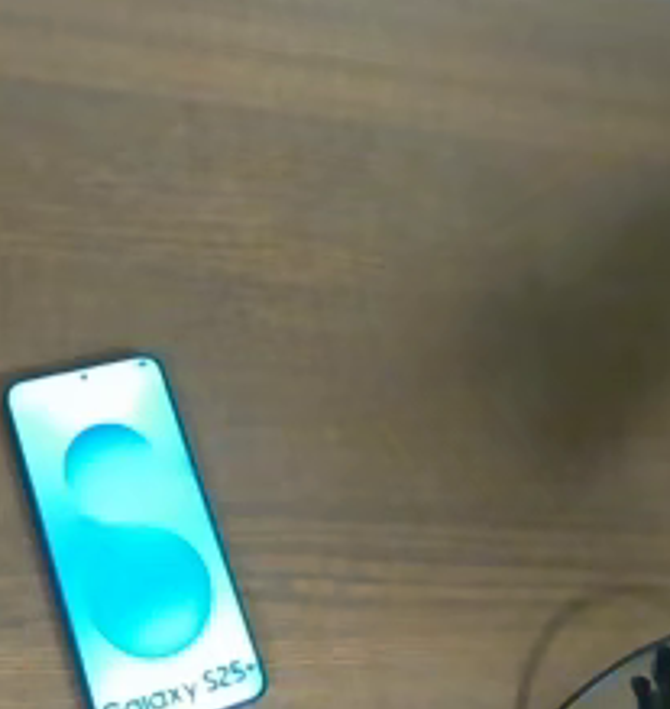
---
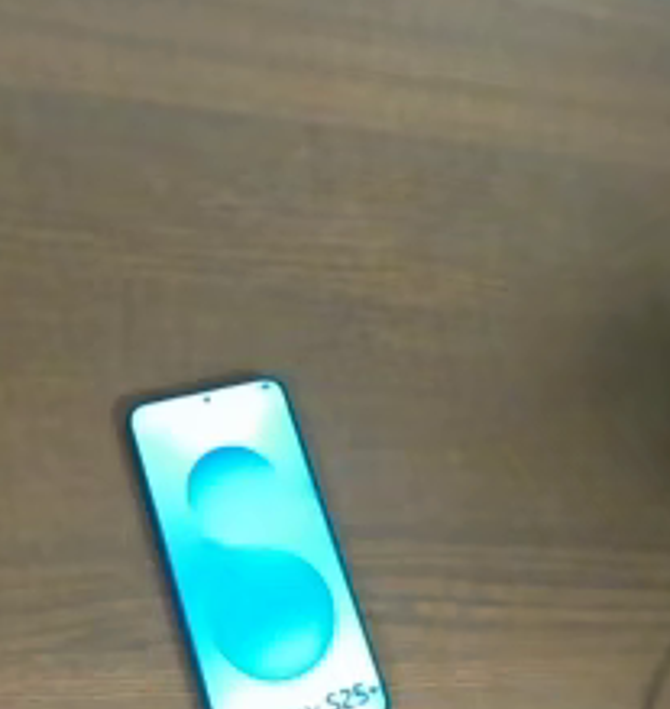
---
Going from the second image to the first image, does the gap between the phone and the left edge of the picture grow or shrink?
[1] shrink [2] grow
[1]
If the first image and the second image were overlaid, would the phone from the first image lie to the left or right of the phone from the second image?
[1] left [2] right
[1]
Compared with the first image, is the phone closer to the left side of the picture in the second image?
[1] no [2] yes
[1]
